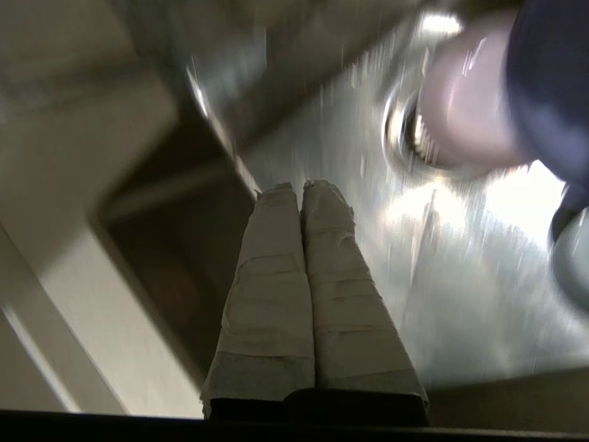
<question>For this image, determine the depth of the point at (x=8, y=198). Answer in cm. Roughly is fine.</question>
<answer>Approx. 45 cm</answer>
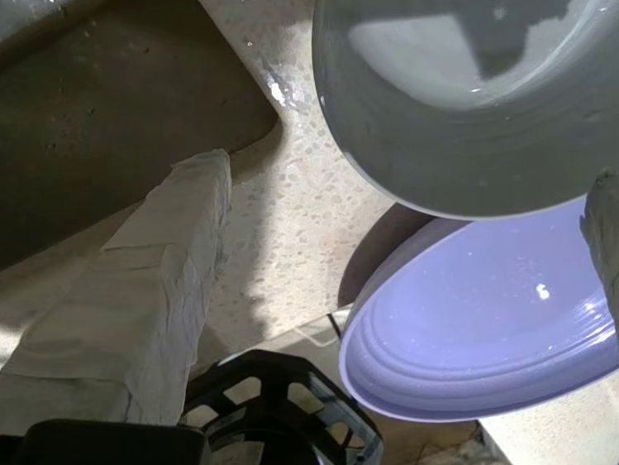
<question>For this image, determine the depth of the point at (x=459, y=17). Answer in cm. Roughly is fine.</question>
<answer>Approx. 16 cm</answer>
